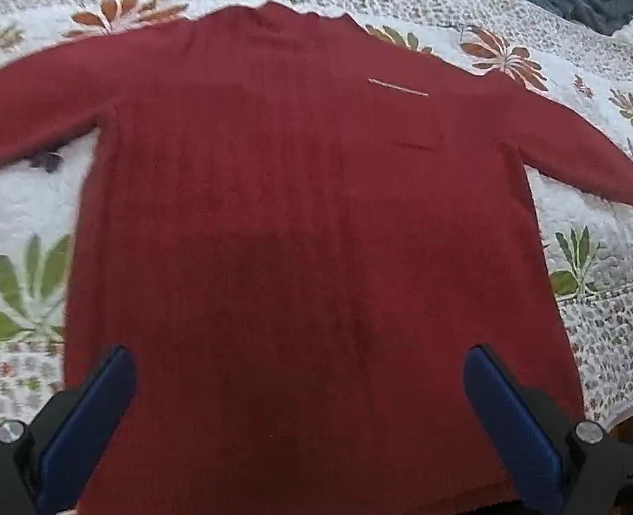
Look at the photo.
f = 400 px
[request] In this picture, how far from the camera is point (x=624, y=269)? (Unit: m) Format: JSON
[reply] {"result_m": 0.454}
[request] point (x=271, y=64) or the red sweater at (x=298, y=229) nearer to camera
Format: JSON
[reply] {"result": "red sweater at (x=298, y=229)"}
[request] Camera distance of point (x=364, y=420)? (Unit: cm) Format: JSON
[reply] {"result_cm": 29.5}
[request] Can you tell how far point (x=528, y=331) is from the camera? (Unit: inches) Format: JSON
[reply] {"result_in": 14.5}
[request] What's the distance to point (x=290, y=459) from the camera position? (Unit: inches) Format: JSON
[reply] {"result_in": 10.7}
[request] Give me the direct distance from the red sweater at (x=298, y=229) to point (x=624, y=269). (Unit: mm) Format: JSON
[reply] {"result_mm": 476}
